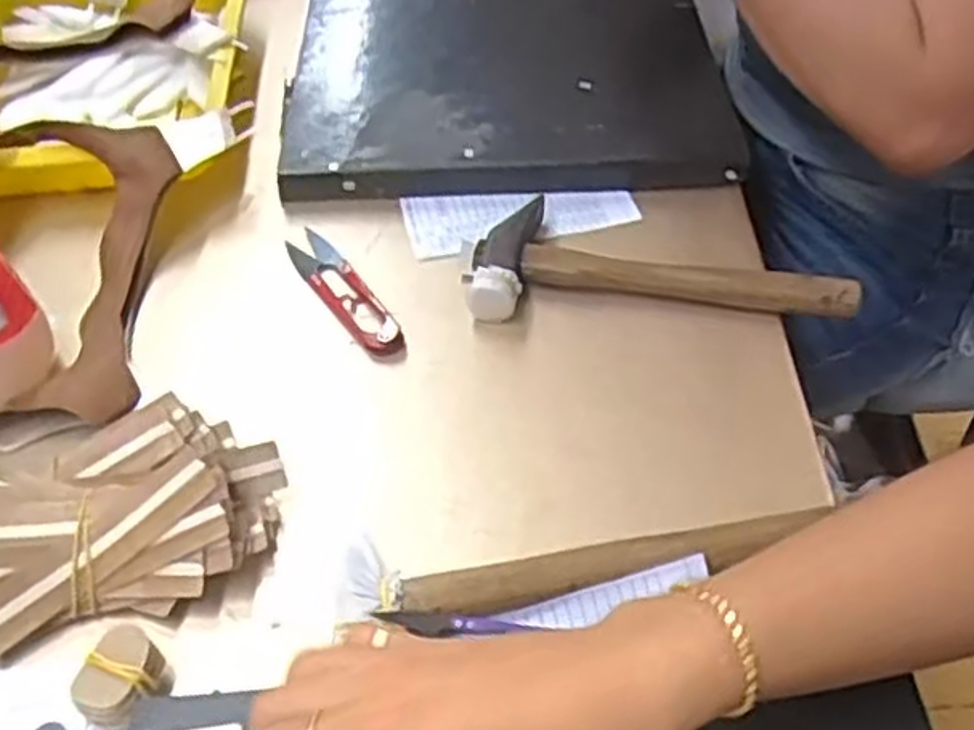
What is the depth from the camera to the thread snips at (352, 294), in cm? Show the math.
Edge pixels: (290, 241), (390, 359)
Actual size parallel to the image plane ≈ 9.0 cm
Apparent size = √((390 − 290)² + (359 − 241)²) = 155 px
Focal length ≈ 990 px
Distance = focal length × actual size / apparent size = 990 × 9.0 / 155 = 57.5 cm
